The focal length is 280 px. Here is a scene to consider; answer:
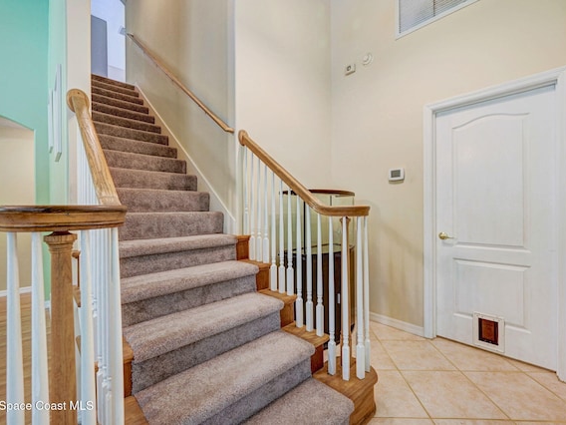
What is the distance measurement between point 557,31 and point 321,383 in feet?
8.90

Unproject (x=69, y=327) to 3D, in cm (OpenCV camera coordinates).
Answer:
(-55, 29, 70)

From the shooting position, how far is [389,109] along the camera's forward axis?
2719 millimetres

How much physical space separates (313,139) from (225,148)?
1024 millimetres

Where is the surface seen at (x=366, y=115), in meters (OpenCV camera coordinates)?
(0.85, -1.00, 2.88)

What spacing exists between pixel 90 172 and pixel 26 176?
4.37 m

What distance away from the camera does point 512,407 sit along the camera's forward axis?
5.44 ft

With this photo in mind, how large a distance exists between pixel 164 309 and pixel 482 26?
304cm

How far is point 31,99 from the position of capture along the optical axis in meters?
3.72

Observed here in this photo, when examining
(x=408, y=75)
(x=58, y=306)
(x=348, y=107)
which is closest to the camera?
(x=58, y=306)

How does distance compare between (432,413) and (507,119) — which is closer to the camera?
(432,413)

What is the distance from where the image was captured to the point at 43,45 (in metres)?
3.84

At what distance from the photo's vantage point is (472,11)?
2221 mm

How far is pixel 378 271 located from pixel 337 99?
1.93 metres

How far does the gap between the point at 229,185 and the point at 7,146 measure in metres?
4.10

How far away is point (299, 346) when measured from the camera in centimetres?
161

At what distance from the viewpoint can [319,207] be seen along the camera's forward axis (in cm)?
165

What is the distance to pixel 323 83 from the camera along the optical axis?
3.12 meters

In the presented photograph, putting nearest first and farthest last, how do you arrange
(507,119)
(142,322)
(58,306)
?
(58,306) → (142,322) → (507,119)

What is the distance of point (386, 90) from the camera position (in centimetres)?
274

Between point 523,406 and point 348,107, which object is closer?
point 523,406

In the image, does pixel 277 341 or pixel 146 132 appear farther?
pixel 146 132

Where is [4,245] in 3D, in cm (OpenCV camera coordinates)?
(-441, 53, 431)
